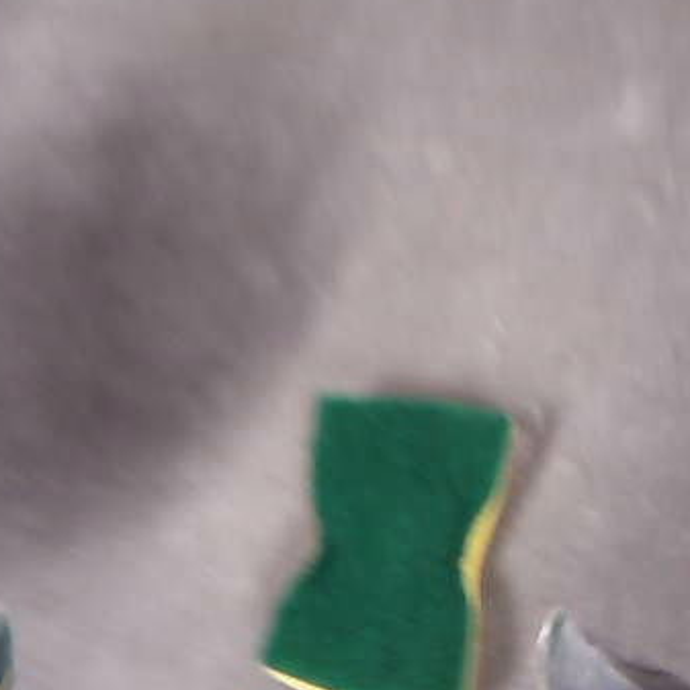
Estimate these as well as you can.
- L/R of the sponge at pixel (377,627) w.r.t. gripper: Right.
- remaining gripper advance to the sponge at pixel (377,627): 13.7 centimeters.
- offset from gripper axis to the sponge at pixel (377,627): 3.1 centimeters to the right; 8.3 centimeters down.
